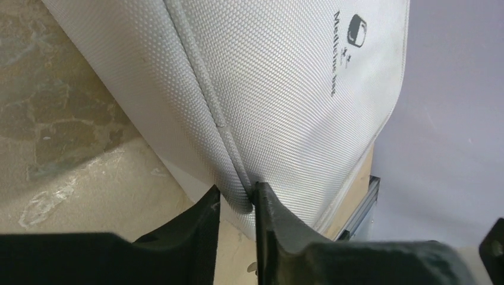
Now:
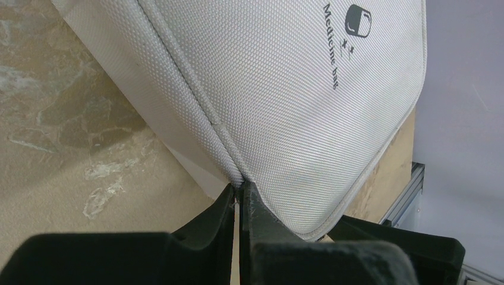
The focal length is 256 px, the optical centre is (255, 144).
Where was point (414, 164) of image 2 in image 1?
[371, 177]
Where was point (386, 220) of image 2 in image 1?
[345, 231]
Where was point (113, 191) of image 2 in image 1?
[63, 196]
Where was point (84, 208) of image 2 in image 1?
[20, 216]
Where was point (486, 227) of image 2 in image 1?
[429, 237]
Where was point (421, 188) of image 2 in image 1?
[375, 200]
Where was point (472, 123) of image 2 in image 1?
[423, 142]
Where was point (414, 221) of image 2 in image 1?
[368, 232]
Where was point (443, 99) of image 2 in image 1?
[400, 118]
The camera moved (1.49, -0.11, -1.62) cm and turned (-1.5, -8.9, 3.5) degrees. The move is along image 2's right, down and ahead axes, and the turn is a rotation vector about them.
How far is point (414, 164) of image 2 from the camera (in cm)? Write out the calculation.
In image 1: (371, 177)
Lens distortion: small
With the camera's turn undone = (371, 177) rotated by (1.5, 8.9, -3.5) degrees = (424, 164)
Shift in x = 424 - 414 = 10 px
Pixels from centre = 424 - 255 = 169 px
Depth = (focal length * move right - pixels from centre * move ahead) / shift = (256 * 1.49 - 169 * (-1.62)) / 10 = (381.44 - (-273.78)) / 10 = 655.22 / 10 = 65.5 cm
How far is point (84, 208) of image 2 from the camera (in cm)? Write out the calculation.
In image 1: (20, 216)
Lens distortion: small
With the camera's turn undone = (20, 216) rotated by (1.5, 8.9, -3.5) degrees = (90, 212)
Shift in x = 90 - 84 = 6 px, too small to triangulate
Estimated depth ~ 16.9 cm
